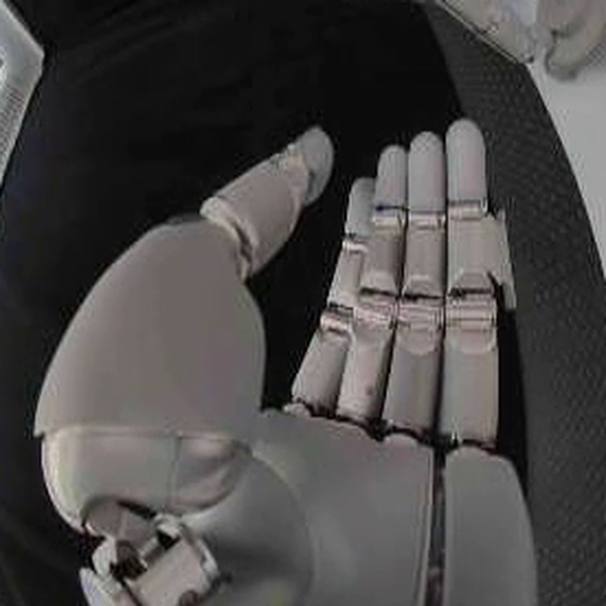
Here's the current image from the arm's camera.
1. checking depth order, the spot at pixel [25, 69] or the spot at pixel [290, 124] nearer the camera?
the spot at pixel [290, 124]
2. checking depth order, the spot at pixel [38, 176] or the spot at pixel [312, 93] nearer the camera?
the spot at pixel [312, 93]
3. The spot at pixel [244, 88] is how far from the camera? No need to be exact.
0.77 m
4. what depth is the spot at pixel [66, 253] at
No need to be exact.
0.79 m
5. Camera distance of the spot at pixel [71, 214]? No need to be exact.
0.82 m
